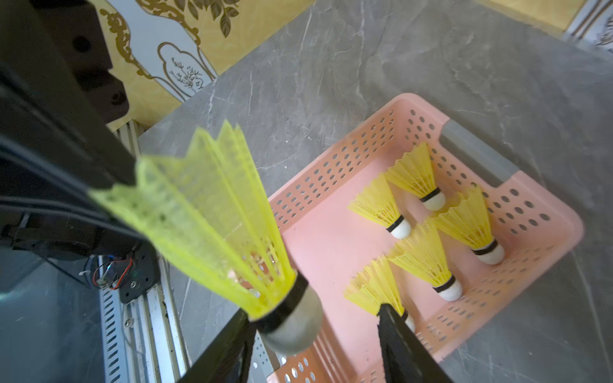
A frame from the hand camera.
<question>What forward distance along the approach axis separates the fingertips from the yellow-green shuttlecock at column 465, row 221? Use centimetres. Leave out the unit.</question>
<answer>13.9</answer>
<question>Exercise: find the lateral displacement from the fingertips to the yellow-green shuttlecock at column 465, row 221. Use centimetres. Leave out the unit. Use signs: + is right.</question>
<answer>+16.6</answer>
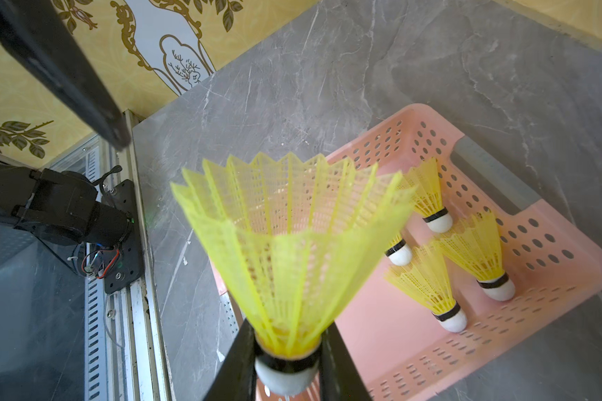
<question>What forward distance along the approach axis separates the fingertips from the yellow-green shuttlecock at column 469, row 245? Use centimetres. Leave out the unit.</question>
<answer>13.7</answer>
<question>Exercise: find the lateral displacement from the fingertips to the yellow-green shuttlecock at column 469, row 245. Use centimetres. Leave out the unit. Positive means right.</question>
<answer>+19.3</answer>
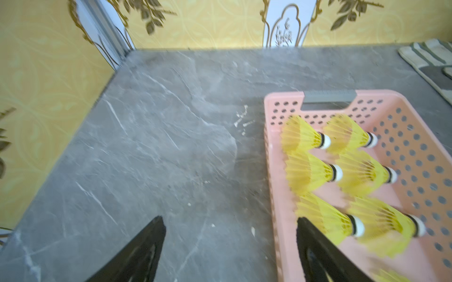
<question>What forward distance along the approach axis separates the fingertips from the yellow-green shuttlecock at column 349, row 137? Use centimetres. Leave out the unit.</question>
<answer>16.3</answer>
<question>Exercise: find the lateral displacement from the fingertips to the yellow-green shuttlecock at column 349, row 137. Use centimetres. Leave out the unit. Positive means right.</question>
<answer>+19.6</answer>
